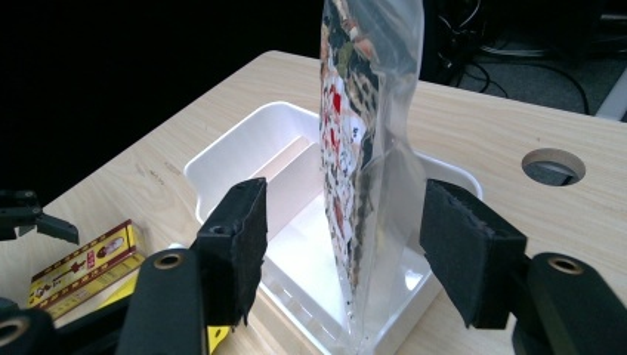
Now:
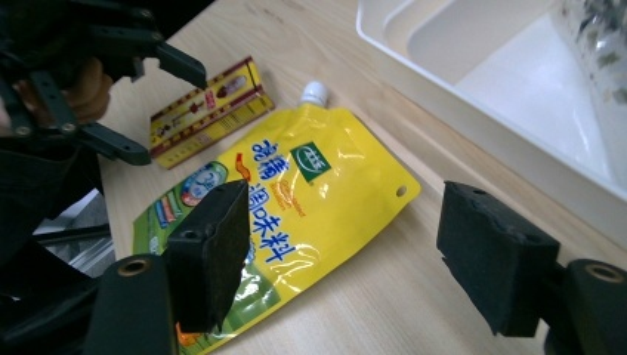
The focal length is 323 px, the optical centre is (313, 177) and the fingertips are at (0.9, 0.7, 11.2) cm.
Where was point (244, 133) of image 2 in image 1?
[120, 286]
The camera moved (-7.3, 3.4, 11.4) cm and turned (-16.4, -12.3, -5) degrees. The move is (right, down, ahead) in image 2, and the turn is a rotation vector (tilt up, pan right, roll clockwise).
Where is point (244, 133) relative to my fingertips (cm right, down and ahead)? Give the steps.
Same point in image 1: (120, 286)
Lens distortion: small
Corrected for the turn = (120, 286) rotated by (16.4, 12.3, 5) degrees = (207, 172)
Parallax in y = 172 - 133 = 39 px
Pixels from centre = 172 - 177 = -5 px
Depth = (focal length * move down - pixels from centre * move ahead) / parallax = (323 * 3.4 - (-5) * 11.4) / 39 = (1098.2 - (-57)) / 39 = 1155.2 / 39 = 29.6 cm
Right of the camera = (x - centre x) * depth / focal length = (244 - 313) * 29.6 / 323 = -6.3 cm
Down from the camera = (y - centre y) * depth / focal length = (133 - 177) * 29.6 / 323 = -4.0 cm
Offset = (right, down, depth) - fingertips = (-6.3, -4.0, 29.6) - (0.9, 0.7, 11.2) = (-7.2, -4.7, 18.4) cm
If I closed now, would that point be between the fingertips? no
